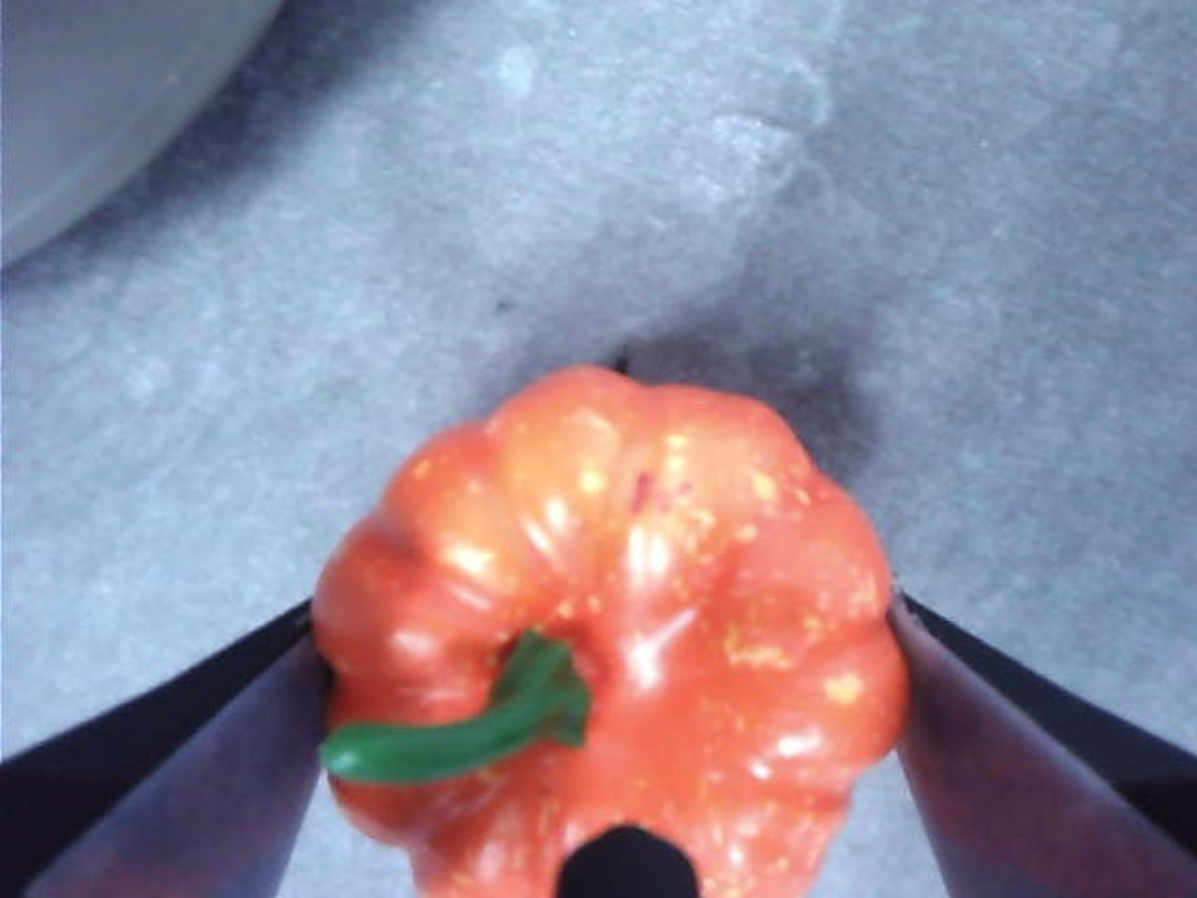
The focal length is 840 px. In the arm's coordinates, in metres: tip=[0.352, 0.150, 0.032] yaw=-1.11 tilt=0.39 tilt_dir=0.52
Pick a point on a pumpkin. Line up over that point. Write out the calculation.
Pumpkin: pixel (618, 582)
Going straight down, the gripper lands at: (612, 609)
Error right in the image: about 0.001 m
Error up in the image: about 0.008 m
Image right, in the arm's axes = (cos(yaw), sin(yaw)) = (cos(-1.11), sin(-1.11)) = (0.445, -0.896)
Image up, in the arm's axes = (-sin(yaw), cos(yaw)) = (0.896, 0.445)
Move = error right * image right + error up * image up = 0.001 * (0.445, -0.896) + 0.008 * (0.896, 0.445) = (0.008, 0.003) m
Target = tip + move = (0.352, 0.150) + (0.008, 0.003) = (0.360, 0.153) m
Distance to move = sqrt(0.008^2 + 0.003^2) = 0.009 m
Lined up before moving (within 0.02 m)? 0.009 < 0.02, so yes
